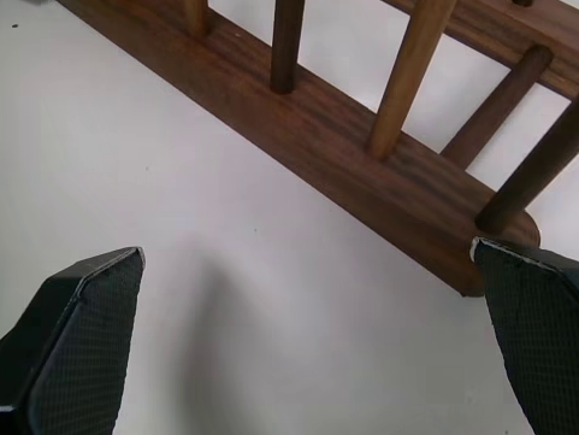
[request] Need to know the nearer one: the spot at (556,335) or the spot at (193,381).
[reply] the spot at (556,335)
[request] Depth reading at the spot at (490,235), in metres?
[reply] about 0.129 metres
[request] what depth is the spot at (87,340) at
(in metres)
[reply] about 0.069 metres
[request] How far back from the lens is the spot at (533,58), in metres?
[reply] about 0.189 metres
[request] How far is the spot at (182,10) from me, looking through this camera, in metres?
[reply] about 0.170 metres
